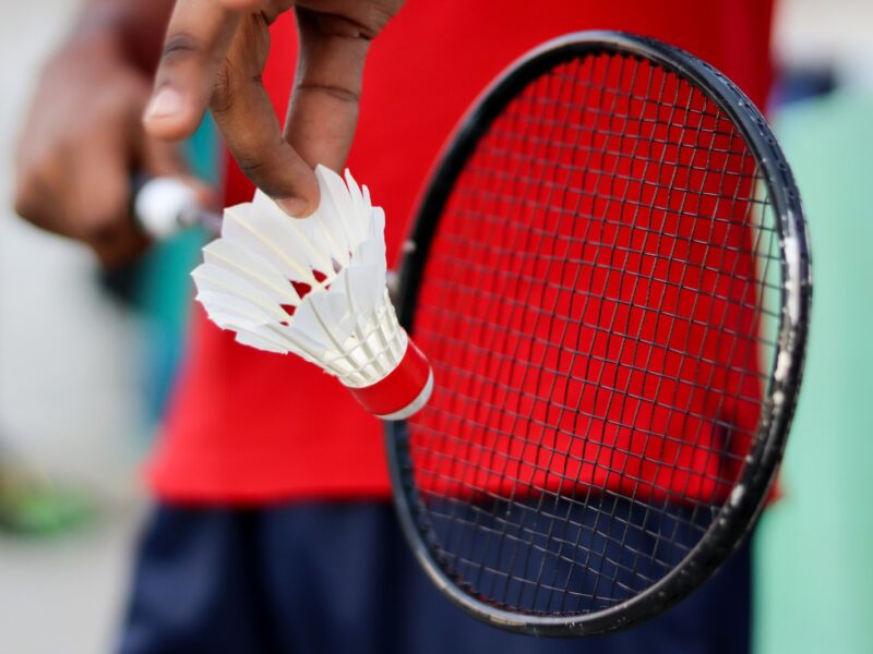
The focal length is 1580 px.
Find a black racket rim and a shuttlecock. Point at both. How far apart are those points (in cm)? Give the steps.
Black racket rim: pixel (787, 331), depth ≈ 48.1 cm
Shuttlecock: pixel (317, 292), depth ≈ 49.6 cm
Offset across the image ≈ 14.5 cm
Depth offset = 49.6 - 48.1 = 1.5 cm
Distance = sqrt(offset across the image^2 + depth offset^2) = sqrt(14.5^2 + 1.5^2) = 14.6 cm
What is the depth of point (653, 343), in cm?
55.5
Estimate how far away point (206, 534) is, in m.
0.734
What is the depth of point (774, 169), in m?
0.495
